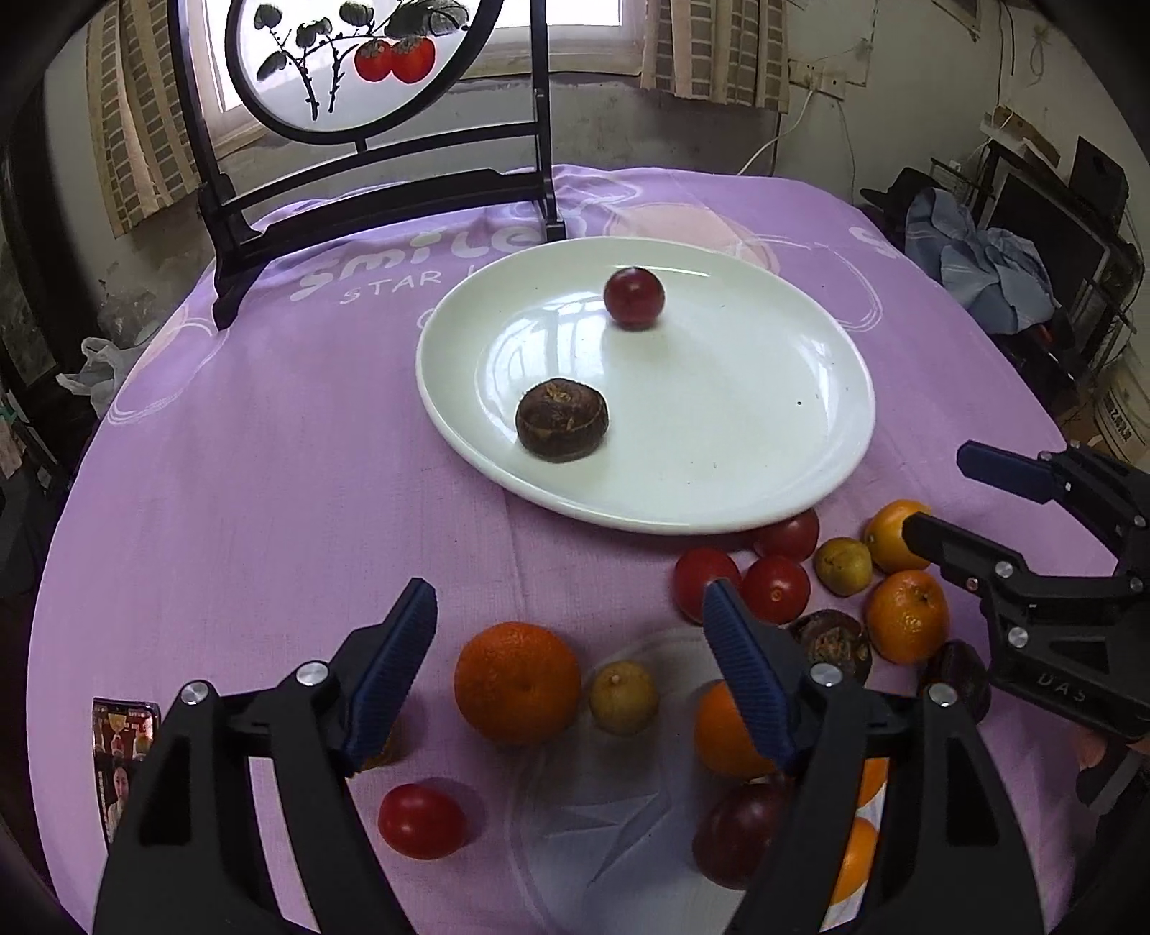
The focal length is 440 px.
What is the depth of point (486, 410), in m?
0.227
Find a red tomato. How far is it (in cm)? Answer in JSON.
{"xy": [633, 298], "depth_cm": 25.4}
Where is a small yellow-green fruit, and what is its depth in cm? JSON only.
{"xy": [623, 696], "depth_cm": 13.5}
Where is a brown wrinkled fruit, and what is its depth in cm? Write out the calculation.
Pixel: (563, 427)
Opposite edges: (517, 406), (604, 435)
Size in the image = √((604 − 517)² + (435 − 406)²) = 92 px
Real size ≈ 4.2 cm
Distance from the camera = focal length × real size / size in the image = 440 × 4.2 / 92 = 20.1 cm
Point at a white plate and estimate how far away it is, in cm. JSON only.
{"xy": [755, 460], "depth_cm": 20.8}
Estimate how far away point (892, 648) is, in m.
0.138
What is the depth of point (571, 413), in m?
0.196
